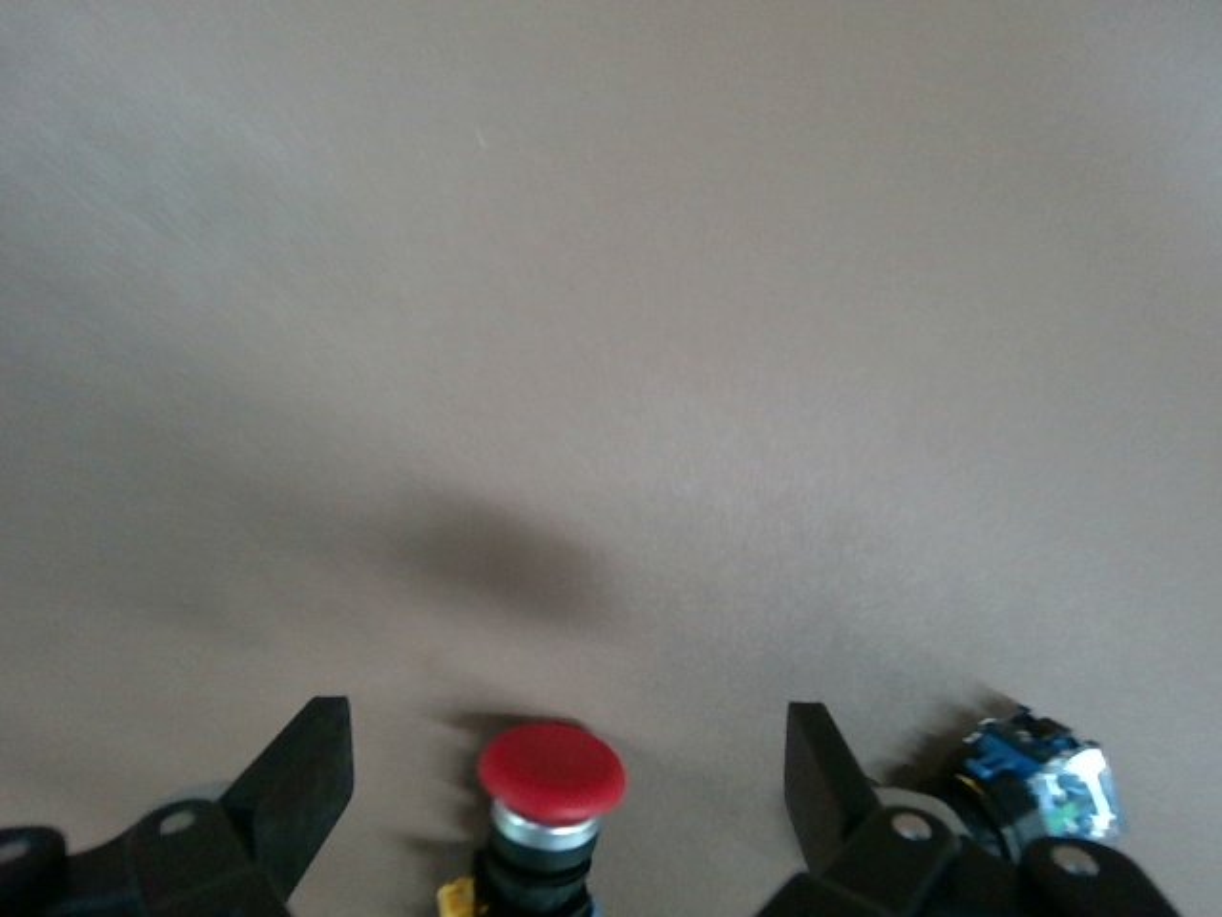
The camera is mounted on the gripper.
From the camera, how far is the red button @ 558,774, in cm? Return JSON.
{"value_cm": 18.8}
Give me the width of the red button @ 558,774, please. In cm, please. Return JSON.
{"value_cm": 3.8}
